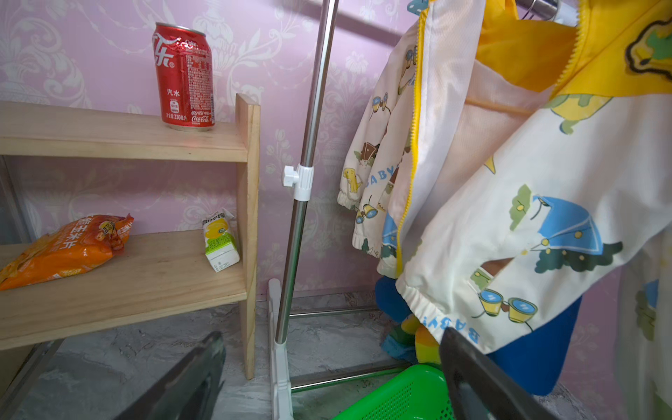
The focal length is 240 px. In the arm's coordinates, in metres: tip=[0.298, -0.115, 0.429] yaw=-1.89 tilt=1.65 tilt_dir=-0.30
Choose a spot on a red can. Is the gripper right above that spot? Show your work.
Red can: at (183, 56)
Going straight down, the gripper lands: below the picture
Error right in the picture ≈ -0.209 m
Error up in the picture ≈ 0.260 m
Picture right, in the arm's axes = (cos(yaw), sin(yaw)) = (cos(-1.89), sin(-1.89)) = (-0.314, -0.949)
Picture up, in the arm's axes = (-sin(yaw), cos(yaw)) = (0.949, -0.314)
Move = error right × picture right + error up × picture up = -0.209 × (-0.314, -0.949) + 0.260 × (0.949, -0.314) = (0.312, 0.117) m
New position = tip + move = (0.298, -0.115) + (0.312, 0.117) = (0.610, 0.002) m
Distance to move = √(0.312² + 0.117²) = 0.333 m
Lined up (within 0.02 m)? 0.333 ≥ 0.02, so no
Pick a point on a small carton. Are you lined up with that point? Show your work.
Small carton: at (222, 256)
Going straight down, the gripper lands: below the picture
Error right in the picture ≈ -0.152 m
Error up in the picture ≈ 0.270 m
Picture right, in the arm's axes = (cos(yaw), sin(yaw)) = (cos(-1.89), sin(-1.89)) = (-0.314, -0.949)
Picture up, in the arm's axes = (-sin(yaw), cos(yaw)) = (0.949, -0.314)
Move = error right × picture right + error up × picture up = -0.152 × (-0.314, -0.949) + 0.270 × (0.949, -0.314) = (0.304, 0.059) m
New position = tip + move = (0.298, -0.115) + (0.304, 0.059) = (0.602, -0.056) m
Distance to move = √(0.304² + 0.059²) = 0.310 m
Lined up (within 0.02 m)? 0.310 ≥ 0.02, so no
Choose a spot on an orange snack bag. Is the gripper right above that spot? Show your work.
Orange snack bag: at (71, 251)
Going straight down, the gripper lands: below the picture
Error right in the picture ≈ -0.338 m
Error up in the picture ≈ 0.212 m
Picture right, in the arm's axes = (cos(yaw), sin(yaw)) = (cos(-1.89), sin(-1.89)) = (-0.314, -0.949)
Picture up, in the arm's axes = (-sin(yaw), cos(yaw)) = (0.949, -0.314)
Move = error right × picture right + error up × picture up = -0.338 × (-0.314, -0.949) + 0.212 × (0.949, -0.314) = (0.307, 0.254) m
New position = tip + move = (0.298, -0.115) + (0.307, 0.254) = (0.605, 0.139) m
Distance to move = √(0.307² + 0.254²) = 0.398 m
Lined up (within 0.02 m)? 0.398 ≥ 0.02, so no
